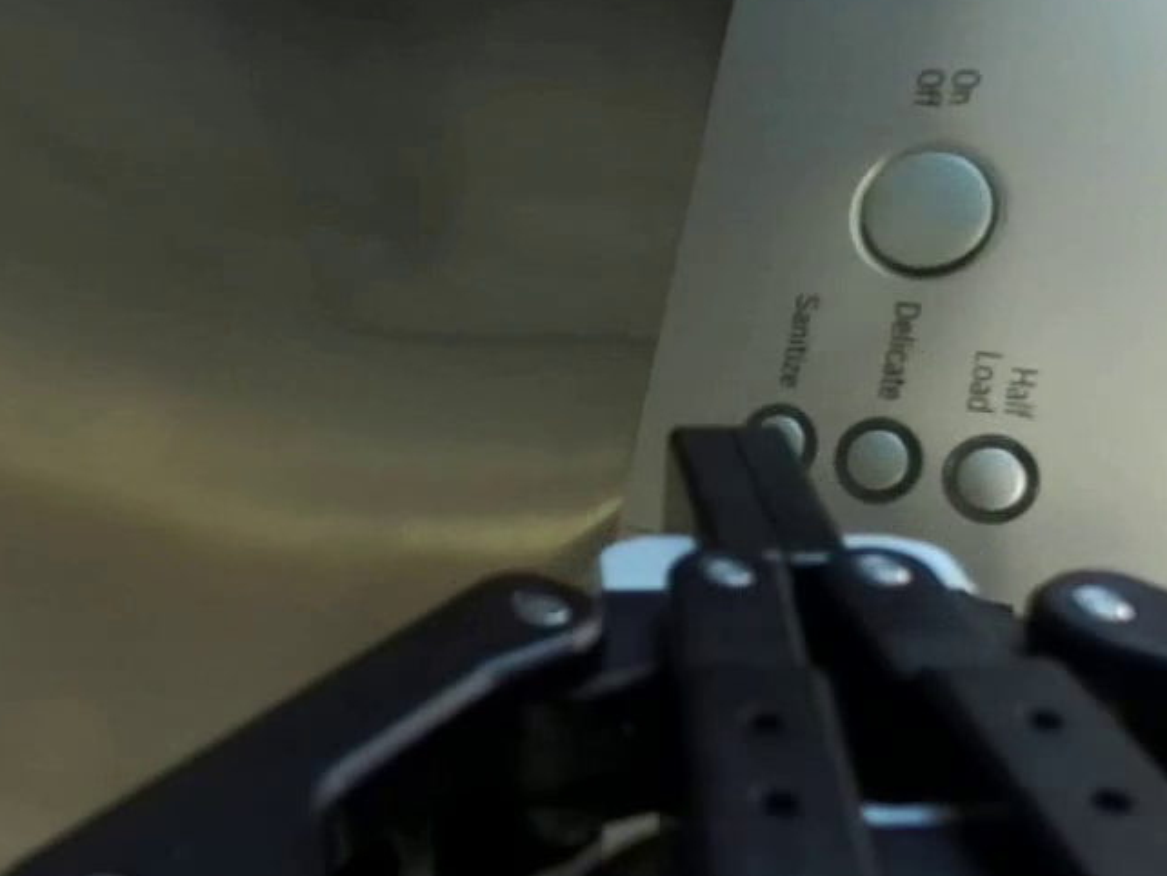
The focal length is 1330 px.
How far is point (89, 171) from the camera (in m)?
0.398
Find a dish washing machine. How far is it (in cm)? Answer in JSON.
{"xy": [140, 228], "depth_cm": 37.6}
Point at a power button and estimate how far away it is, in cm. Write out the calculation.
Position in the image: (927, 209)
Opposite edges: (856, 210), (994, 217)
Size in pixels = √((994 - 856)² + (217 - 210)²) = 138 px
Physical size ≈ 2.2 cm
Distance from the camera = focal length × physical size / size in pixels = 1330 × 2.2 / 138 = 21.2 cm
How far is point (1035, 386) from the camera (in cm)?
20.1
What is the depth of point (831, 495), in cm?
21.2
